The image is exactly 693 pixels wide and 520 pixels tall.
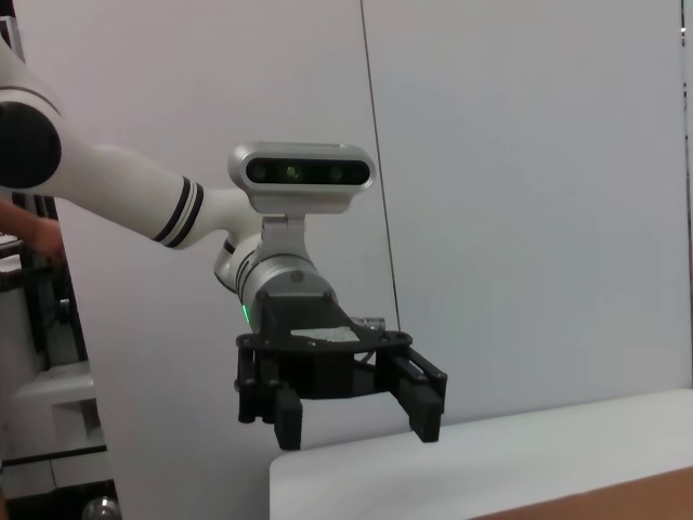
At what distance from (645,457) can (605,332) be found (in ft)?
0.759

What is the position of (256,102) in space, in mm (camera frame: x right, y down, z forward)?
(-121, -197, 815)

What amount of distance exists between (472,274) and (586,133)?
0.795ft

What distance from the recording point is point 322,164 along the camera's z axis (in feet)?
1.543

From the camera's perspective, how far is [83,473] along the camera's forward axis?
1384mm

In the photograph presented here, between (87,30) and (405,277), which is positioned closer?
(87,30)

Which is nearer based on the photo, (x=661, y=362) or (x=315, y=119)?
(x=315, y=119)

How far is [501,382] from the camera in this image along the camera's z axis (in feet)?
3.078

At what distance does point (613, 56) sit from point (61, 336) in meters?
1.248

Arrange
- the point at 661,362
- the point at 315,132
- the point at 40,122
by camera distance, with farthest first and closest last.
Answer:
the point at 661,362 > the point at 315,132 > the point at 40,122

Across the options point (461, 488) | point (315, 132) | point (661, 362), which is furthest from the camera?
point (661, 362)

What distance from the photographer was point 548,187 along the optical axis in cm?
89.6

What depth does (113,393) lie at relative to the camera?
32.84 inches

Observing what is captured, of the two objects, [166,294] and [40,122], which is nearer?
[40,122]

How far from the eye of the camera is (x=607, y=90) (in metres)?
0.882

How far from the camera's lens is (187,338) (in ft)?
2.748

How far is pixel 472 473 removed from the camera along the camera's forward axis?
76.9 cm

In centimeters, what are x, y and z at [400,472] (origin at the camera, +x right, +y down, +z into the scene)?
(5.6, 25.4, 79.3)

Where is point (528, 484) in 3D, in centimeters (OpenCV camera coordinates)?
(19.3, 24.7, 73.0)

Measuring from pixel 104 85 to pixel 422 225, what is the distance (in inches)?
16.95

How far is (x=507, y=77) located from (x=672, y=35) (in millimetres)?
233

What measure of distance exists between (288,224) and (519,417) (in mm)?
542

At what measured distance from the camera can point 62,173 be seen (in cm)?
46.8
